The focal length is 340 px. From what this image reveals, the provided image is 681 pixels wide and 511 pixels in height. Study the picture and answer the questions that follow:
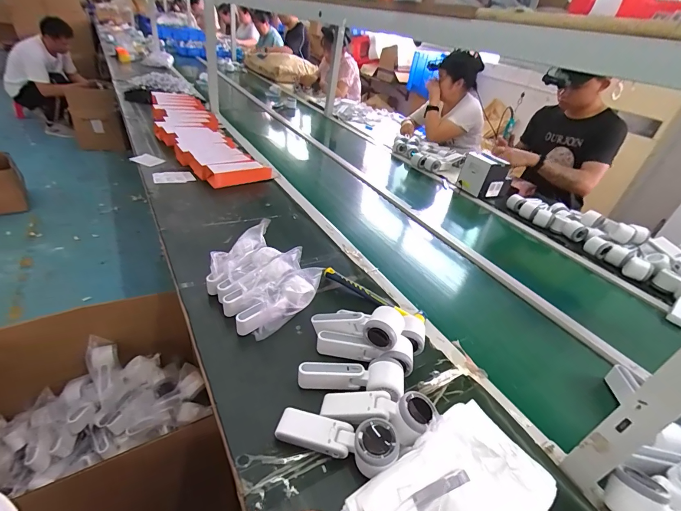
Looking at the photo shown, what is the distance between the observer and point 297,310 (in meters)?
0.675

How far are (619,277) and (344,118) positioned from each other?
5.208ft

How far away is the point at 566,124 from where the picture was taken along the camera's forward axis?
4.923 feet

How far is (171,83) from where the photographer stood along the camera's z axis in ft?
6.692

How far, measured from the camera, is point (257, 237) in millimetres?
757

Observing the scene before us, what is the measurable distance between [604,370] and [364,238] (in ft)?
2.180

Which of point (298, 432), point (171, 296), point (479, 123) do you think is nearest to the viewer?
point (298, 432)

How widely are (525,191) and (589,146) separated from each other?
30.6 centimetres

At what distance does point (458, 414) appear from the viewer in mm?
484

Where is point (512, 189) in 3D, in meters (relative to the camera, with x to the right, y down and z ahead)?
(0.721, -0.275, 1.415)

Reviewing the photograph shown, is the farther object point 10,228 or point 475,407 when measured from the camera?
point 10,228

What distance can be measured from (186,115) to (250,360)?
1414 mm

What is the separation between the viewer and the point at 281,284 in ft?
2.107

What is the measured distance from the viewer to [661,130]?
190.6cm

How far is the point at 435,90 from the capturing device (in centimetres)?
180.0

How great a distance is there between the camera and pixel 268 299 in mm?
610

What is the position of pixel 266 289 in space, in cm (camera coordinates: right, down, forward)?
(-13.3, 6.2, 60.3)

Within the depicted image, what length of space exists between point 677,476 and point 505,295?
1.359 feet

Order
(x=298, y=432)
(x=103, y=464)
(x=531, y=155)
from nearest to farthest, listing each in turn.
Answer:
(x=298, y=432) → (x=103, y=464) → (x=531, y=155)

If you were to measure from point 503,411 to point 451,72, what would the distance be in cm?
171.2

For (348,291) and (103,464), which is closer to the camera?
(103,464)

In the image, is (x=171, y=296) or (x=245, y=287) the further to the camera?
(x=171, y=296)

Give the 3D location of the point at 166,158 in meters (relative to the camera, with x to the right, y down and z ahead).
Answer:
(-0.618, -0.345, 1.202)
